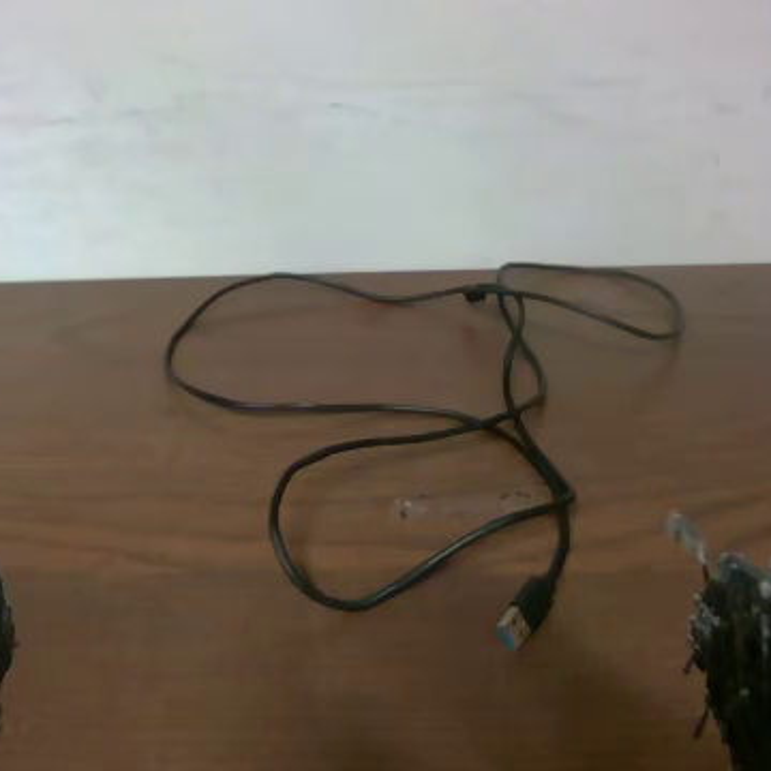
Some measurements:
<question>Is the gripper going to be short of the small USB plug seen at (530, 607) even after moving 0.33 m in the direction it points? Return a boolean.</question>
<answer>false</answer>
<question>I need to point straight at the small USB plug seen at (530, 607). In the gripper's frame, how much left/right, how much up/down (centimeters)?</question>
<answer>8.1 to the right and 13.6 down</answer>
